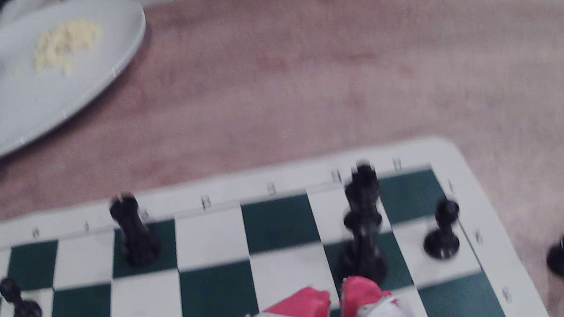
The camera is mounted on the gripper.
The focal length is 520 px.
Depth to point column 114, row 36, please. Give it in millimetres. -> Approx. 427 millimetres.
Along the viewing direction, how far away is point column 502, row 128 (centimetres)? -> Approx. 30.9 centimetres.
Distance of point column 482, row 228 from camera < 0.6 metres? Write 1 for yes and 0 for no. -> 1
